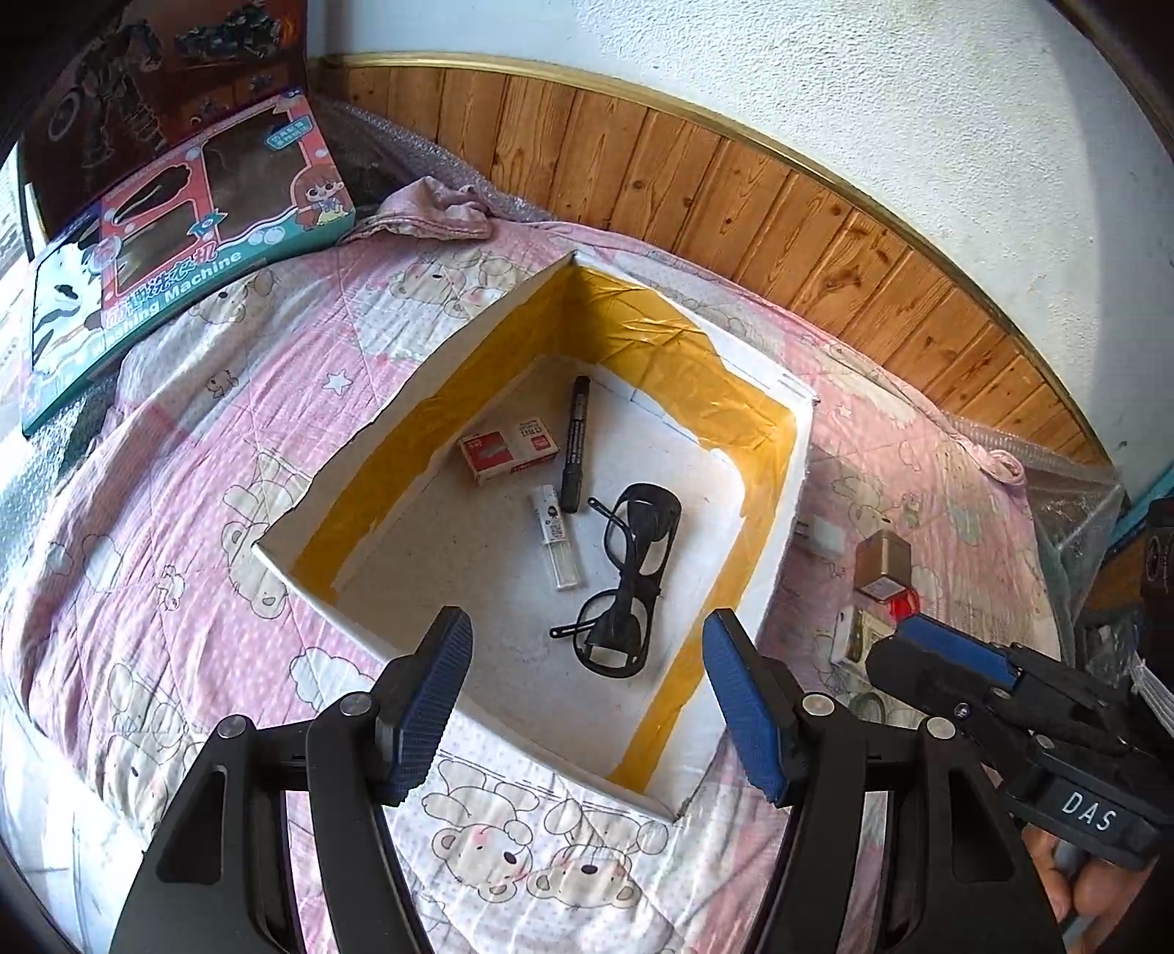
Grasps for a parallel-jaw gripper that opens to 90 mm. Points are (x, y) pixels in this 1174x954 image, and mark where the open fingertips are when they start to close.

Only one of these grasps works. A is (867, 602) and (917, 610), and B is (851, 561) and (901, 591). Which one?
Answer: B

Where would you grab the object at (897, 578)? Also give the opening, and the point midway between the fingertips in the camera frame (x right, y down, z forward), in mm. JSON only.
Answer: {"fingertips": [[859, 532], [894, 606]], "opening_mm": 85, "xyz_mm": [290, 71, 379]}

